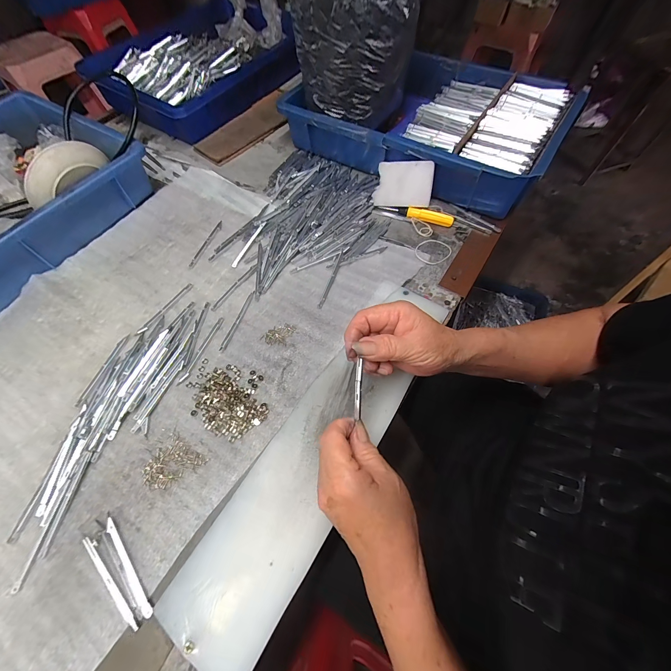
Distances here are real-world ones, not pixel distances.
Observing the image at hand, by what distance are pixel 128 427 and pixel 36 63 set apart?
1.523 metres

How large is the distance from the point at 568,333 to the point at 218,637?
1.344ft

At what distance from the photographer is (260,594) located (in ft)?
0.817

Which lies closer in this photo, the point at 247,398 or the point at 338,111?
the point at 247,398

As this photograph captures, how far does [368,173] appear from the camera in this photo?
50.5 cm

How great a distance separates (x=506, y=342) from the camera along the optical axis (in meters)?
0.288

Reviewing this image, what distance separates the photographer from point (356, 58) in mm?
416

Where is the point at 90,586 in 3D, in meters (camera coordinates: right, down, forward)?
(-0.210, 0.216, 0.258)

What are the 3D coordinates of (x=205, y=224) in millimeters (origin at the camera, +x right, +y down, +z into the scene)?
(-202, -172, 465)

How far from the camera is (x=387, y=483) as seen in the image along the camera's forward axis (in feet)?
0.727

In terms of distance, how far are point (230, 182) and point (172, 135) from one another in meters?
0.183

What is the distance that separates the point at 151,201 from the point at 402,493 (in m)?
0.556

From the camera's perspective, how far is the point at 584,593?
0.171m

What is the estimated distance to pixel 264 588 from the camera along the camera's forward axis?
25.1 centimetres

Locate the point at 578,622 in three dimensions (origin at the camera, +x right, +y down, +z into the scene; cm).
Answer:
(13.3, 15.7, 16.5)

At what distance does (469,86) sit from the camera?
52.3 cm

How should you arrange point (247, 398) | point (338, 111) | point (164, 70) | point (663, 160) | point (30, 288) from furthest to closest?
point (663, 160) → point (164, 70) → point (338, 111) → point (30, 288) → point (247, 398)

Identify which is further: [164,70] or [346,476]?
[164,70]

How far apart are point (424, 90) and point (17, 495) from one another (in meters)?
0.839

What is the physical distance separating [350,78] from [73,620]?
26.87 inches

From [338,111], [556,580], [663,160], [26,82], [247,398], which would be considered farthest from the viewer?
[663,160]

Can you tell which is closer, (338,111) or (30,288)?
(30,288)

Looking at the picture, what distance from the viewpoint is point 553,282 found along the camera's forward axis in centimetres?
109.3
